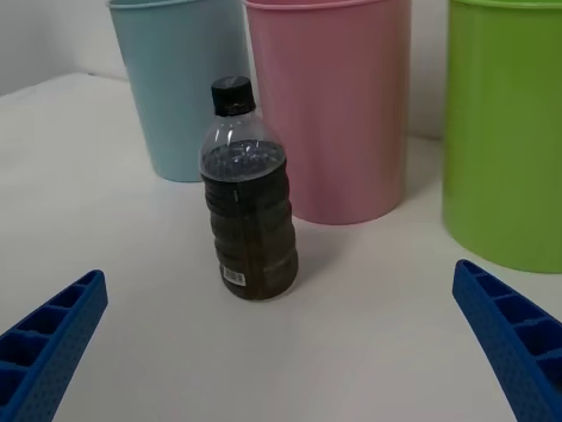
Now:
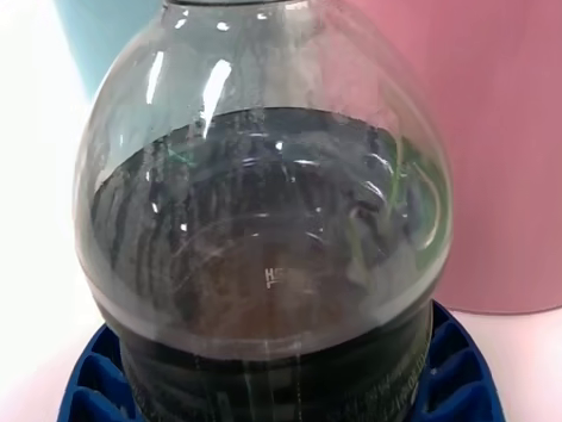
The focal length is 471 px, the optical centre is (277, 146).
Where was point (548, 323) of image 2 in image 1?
[364, 226]
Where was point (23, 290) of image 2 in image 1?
[134, 232]
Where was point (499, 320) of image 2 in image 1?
[344, 226]
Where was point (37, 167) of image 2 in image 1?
[122, 183]
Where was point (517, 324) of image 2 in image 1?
[351, 227]
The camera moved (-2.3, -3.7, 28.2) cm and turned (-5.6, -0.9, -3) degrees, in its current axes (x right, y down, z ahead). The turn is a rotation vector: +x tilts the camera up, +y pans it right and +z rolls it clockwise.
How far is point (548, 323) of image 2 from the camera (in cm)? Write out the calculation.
Match in image 1: (364, 226)
Lens distortion: small
Without the rotation = (364, 226) rotated by (5.6, 0.9, 3) degrees = (367, 184)
Disparity in x = 367 - 548 = -181 px
Pixels from centre = 367 - 277 = 90 px
Depth = (focal length × move right - pixels from centre × move ahead) / disparity = (471 × (-2.3) - 90 × 28.2) / (-181) = (-1083.3 - 2538) / (-181) = -3621.3 / (-181) = 20.0 cm
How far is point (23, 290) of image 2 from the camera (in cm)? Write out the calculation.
Match in image 1: (134, 232)
Lens distortion: small
Without the rotation = (134, 232) rotated by (5.6, 0.9, 3) degrees = (141, 178)
Disparity in x = 141 - 23 = 118 px
Pixels from centre = 141 - 277 = -136 px
Depth = (focal length × move right - pixels from centre × move ahead) / disparity = (471 × (-2.3) - (-136) × 28.2) / 118 = (-1083.3 - (-3835.2)) / 118 = 2751.9 / 118 = 23.3 cm
